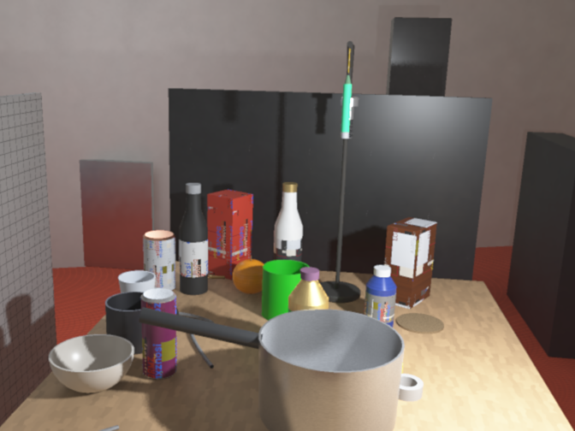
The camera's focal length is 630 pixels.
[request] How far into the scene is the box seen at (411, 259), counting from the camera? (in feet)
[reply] 4.1 ft.
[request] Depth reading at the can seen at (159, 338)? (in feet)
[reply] 3.1 ft.
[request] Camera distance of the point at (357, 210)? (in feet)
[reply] 5.3 ft.
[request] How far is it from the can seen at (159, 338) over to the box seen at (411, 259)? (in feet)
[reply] 1.8 ft.
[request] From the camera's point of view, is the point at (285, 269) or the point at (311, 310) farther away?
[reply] The point at (285, 269).
